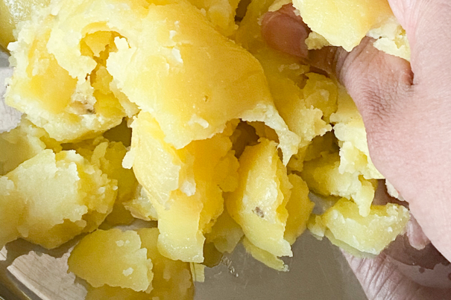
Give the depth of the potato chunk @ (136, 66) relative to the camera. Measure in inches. Approximately 15.1 in.
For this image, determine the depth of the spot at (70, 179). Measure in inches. Approximately 16.1 in.
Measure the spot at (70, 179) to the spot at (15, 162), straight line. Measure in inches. Approximately 1.3 in.
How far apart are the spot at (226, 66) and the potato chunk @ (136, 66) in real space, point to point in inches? Approximately 1.4 in.
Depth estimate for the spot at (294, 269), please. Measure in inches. Approximately 17.0 in.
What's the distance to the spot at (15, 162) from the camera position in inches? Approximately 16.9 in.
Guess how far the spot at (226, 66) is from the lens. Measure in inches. Approximately 15.4 in.
